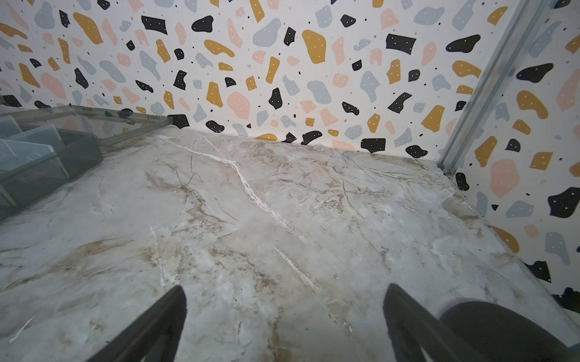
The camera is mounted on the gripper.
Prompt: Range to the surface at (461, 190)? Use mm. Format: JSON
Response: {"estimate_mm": 440}

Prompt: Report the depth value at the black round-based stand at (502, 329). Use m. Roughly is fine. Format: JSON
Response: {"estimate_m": 0.18}

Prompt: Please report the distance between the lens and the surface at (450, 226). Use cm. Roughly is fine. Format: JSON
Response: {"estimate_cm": 29}

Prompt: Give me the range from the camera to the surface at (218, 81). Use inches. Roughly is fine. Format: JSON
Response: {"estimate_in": 19}

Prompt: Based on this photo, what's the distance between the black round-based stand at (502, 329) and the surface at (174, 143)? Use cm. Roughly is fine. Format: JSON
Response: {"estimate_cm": 54}

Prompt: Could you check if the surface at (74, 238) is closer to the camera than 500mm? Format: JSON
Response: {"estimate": true}

